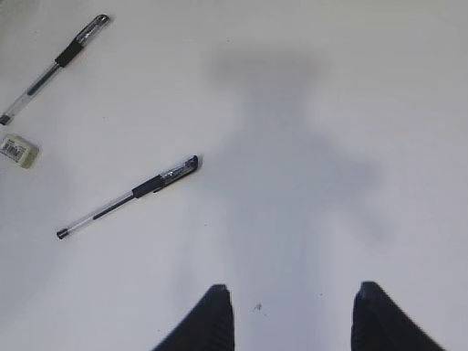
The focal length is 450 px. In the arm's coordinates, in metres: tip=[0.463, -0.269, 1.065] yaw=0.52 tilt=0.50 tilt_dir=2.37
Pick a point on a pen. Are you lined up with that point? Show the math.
Pen: at (155, 185)
Where the gripper would land: (329, 246)
Error right in the image ≈ -0.161 m
Error up in the image ≈ 0.057 m
Image right, in the arm's axes = (cos(yaw), sin(yaw)) = (cos(0.52), sin(0.52)) = (0.868, 0.497)
Image up, in the arm's axes = (-sin(yaw), cos(yaw)) = (-0.497, 0.868)
Move = error right × image right + error up × image up = -0.161 × (0.868, 0.497) + 0.057 × (-0.497, 0.868) = (-0.168, -0.031) m
Goal = tip + move = (0.463, -0.269) + (-0.168, -0.031) = (0.295, -0.300) m
Distance to move = √((-0.168)² + (-0.031)²) = 0.171 m
Lined up (within 0.02 m)? 0.171 ≥ 0.02, so no
